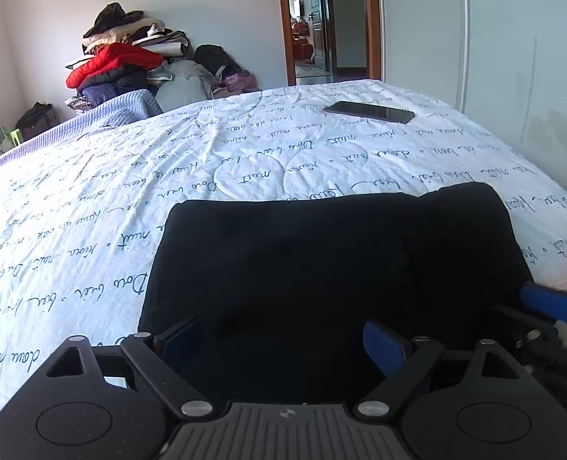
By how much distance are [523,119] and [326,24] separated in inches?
137.45

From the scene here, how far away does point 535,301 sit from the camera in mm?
140

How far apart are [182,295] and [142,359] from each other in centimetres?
12.5

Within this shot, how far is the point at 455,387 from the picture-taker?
5.9cm

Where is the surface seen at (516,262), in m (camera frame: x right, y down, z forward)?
(0.174, 0.021, 0.176)

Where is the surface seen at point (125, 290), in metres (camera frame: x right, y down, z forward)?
(-0.132, 0.048, 0.224)

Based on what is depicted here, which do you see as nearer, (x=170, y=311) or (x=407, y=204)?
(x=170, y=311)

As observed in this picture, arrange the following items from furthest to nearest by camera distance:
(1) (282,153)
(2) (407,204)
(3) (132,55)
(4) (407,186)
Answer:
1. (3) (132,55)
2. (1) (282,153)
3. (4) (407,186)
4. (2) (407,204)

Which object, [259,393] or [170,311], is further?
[170,311]

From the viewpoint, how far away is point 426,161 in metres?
0.338

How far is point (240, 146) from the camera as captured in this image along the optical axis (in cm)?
42.3

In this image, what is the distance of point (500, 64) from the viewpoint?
586 millimetres

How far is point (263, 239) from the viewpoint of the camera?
0.743 feet

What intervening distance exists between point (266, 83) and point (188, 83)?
2.497 ft

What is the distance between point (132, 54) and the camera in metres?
1.550

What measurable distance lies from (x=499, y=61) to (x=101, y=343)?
101.0 cm

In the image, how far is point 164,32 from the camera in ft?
5.640

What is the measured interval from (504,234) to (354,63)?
3.874 metres

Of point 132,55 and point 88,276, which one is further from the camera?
point 132,55

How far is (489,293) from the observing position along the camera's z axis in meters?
0.165

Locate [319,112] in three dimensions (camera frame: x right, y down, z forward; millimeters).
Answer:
(64, -210, 512)

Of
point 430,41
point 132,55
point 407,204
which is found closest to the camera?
point 407,204

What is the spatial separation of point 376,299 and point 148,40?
2.247 meters
